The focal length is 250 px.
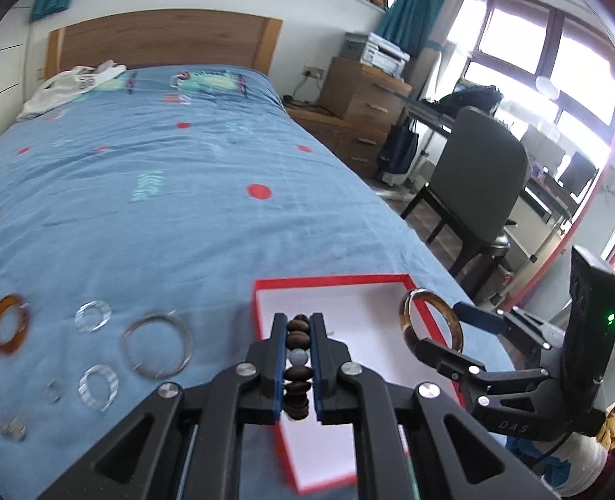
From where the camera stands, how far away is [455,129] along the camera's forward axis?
81.3 centimetres

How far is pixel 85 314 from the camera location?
18.0cm

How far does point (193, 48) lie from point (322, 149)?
118.3cm

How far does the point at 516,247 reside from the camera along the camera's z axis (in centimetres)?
109.5

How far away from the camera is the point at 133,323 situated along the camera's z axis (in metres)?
0.200

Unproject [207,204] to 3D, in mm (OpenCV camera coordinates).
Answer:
(-155, -71, 367)

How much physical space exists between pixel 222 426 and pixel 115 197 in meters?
0.406

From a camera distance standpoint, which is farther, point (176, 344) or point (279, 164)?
point (279, 164)

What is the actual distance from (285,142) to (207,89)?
0.630m

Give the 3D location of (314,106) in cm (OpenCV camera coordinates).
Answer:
(5.8, -101.2, 158.8)

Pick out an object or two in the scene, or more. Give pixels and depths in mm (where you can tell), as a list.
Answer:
- red tray [331, 281]: 284 mm
- beaded bracelet [298, 366]
- thin silver bangle [156, 345]
- desk chair [475, 183]: 799 mm
- amber bangle [8, 327]

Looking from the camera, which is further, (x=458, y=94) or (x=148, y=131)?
(x=458, y=94)

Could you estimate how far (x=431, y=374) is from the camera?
0.849ft

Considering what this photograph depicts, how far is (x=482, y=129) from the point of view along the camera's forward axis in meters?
0.695

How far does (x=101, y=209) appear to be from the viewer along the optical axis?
0.283 m

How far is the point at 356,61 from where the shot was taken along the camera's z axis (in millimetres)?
1323

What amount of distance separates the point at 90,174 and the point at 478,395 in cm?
59.8

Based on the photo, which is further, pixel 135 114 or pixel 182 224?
pixel 135 114
